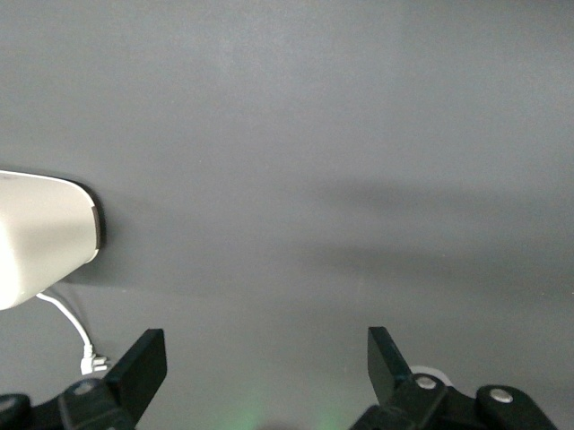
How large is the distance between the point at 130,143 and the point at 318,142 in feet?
0.876

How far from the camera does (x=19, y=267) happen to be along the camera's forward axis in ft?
1.285

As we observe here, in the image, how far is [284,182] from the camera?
0.486m

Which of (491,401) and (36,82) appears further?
(36,82)

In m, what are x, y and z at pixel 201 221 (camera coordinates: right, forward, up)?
(-0.132, 0.519, -0.004)

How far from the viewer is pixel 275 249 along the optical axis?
521 millimetres

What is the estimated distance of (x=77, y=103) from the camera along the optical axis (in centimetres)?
48.2

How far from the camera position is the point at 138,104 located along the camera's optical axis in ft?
1.553

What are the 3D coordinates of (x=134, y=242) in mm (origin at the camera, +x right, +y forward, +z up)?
(-243, 543, -37)

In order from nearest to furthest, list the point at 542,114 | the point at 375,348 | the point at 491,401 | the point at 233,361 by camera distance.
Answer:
the point at 491,401 < the point at 375,348 < the point at 542,114 < the point at 233,361

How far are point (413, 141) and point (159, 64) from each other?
0.349m

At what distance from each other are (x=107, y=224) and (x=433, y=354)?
55.4 cm

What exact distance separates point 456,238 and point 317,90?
0.920 ft

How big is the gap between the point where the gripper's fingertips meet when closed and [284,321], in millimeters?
409

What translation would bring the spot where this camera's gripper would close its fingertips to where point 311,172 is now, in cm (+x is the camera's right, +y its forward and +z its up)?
(4.0, 31.4, 12.6)

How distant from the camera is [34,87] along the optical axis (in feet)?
1.578

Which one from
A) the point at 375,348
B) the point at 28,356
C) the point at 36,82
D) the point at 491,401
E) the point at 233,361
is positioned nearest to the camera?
the point at 491,401

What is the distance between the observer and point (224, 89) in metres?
0.455

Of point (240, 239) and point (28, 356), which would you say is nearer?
point (240, 239)

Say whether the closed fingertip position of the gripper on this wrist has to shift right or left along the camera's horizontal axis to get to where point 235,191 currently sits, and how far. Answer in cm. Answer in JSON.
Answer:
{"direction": "left", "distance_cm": 6.7}

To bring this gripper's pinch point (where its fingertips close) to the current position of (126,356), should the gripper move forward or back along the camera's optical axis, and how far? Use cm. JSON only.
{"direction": "back", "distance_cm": 3.7}

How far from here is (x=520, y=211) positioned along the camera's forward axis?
1.527ft

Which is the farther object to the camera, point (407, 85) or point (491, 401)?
point (407, 85)

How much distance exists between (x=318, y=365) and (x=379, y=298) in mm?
162

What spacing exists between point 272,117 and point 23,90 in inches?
13.94

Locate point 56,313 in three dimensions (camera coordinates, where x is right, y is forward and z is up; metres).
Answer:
(-0.410, 0.604, -0.166)

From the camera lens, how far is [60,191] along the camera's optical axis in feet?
1.570
